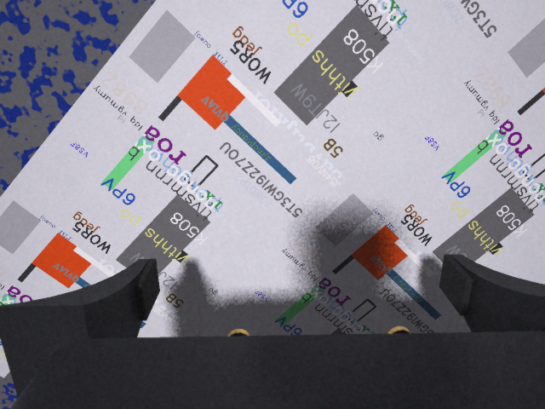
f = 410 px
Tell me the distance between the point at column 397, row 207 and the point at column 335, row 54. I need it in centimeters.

6.9 cm

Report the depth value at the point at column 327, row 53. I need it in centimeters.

15.1 cm

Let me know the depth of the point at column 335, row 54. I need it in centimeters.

15.1 cm

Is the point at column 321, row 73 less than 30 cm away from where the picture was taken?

yes

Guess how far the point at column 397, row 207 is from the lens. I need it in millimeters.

175 mm

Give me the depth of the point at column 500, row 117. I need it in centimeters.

16.2 cm

